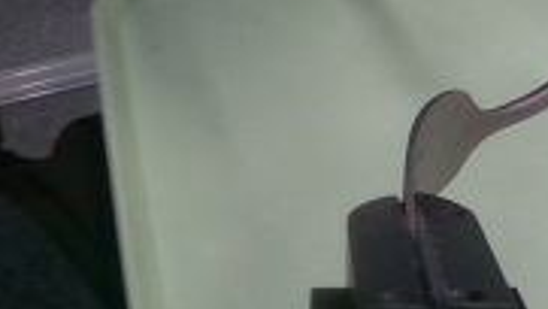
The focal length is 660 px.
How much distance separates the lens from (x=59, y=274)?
28.3 cm

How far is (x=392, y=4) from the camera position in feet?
1.07

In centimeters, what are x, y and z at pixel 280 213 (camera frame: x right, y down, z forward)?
(0.3, 2.3, 24.8)

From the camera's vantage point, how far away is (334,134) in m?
0.27

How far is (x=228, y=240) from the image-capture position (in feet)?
0.79

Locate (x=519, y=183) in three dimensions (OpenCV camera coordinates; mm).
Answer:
(94, 11, 243)

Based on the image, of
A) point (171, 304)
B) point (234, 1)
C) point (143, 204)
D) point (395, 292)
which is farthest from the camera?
point (234, 1)

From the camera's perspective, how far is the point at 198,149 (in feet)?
0.90

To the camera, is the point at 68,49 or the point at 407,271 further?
the point at 68,49

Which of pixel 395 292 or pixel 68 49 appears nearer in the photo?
pixel 395 292

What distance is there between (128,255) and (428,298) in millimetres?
165

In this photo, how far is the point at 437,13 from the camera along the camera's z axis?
320 millimetres

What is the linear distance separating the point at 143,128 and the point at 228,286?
90 mm

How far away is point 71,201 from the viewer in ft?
1.16

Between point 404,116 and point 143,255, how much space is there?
11.9cm

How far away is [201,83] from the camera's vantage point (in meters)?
0.30
